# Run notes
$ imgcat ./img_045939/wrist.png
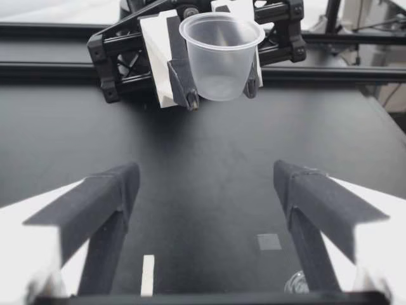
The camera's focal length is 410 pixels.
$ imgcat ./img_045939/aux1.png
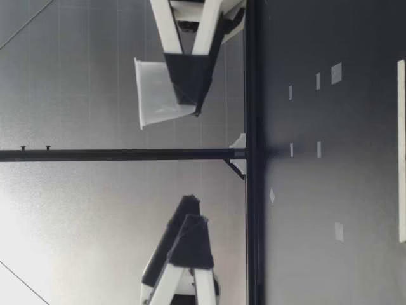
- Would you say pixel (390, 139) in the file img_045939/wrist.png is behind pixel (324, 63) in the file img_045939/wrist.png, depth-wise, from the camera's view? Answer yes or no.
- no
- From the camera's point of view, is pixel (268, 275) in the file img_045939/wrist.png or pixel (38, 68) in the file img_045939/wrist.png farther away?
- pixel (38, 68) in the file img_045939/wrist.png
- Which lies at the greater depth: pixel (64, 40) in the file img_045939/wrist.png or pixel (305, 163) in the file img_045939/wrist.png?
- pixel (64, 40) in the file img_045939/wrist.png
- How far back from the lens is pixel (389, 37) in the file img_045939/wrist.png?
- about 29.5 inches
